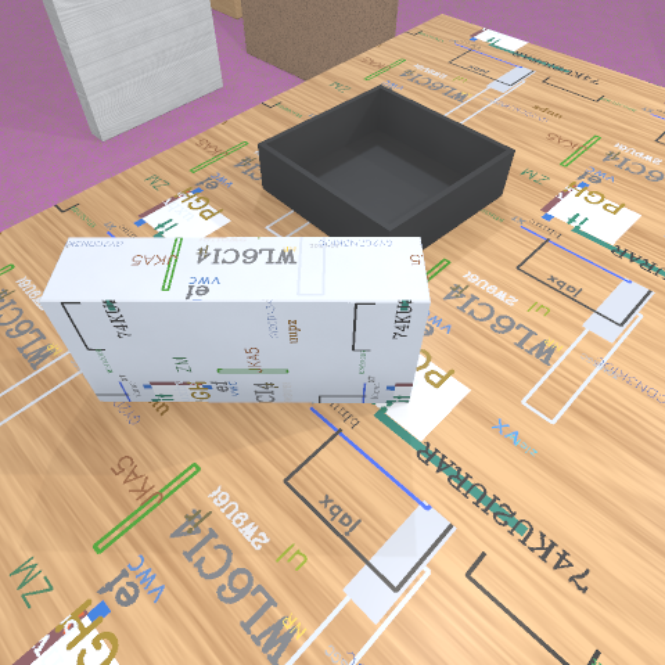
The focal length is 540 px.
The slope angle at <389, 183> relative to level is 0°.
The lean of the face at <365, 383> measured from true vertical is 0°.
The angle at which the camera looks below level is 51°.
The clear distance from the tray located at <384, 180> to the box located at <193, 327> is 6.7 cm.
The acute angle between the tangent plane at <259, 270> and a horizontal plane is 0°.
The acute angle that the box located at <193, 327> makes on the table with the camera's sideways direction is 0°.
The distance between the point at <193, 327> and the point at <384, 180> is 28.3 cm.
